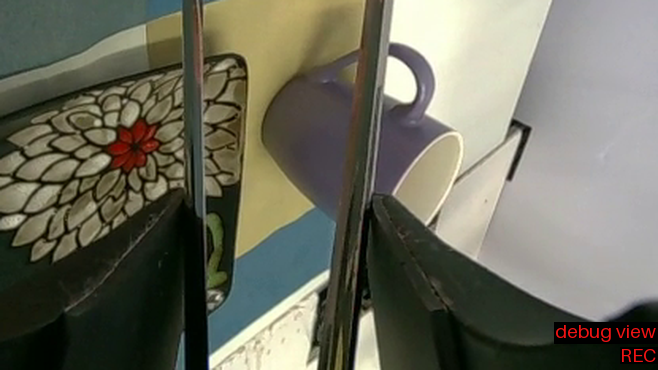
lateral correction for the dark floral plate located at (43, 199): left
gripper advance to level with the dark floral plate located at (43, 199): 69 mm
